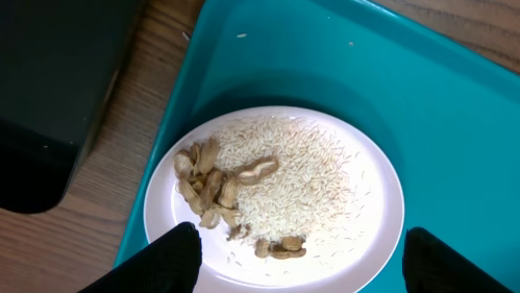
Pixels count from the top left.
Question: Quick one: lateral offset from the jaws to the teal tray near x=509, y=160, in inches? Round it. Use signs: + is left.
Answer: -6

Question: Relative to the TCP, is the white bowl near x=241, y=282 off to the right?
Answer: no

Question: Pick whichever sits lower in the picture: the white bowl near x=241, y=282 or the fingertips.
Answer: the white bowl near x=241, y=282

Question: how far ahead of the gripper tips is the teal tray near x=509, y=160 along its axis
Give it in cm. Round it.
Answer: 15

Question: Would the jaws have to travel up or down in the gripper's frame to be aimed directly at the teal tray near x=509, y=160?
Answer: down

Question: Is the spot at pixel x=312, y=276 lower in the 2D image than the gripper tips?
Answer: yes

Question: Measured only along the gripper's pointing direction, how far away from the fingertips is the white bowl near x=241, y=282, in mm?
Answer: 122

